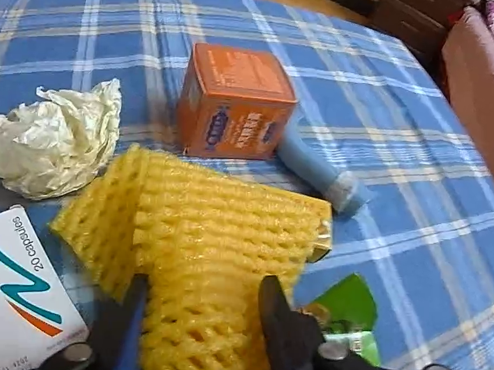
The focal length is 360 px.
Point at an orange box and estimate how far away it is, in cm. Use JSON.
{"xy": [238, 101], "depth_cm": 15.9}
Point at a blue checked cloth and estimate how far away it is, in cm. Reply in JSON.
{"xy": [442, 274], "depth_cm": 17.6}
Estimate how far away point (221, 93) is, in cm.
15.5
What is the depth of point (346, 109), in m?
0.246
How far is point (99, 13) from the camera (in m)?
0.259
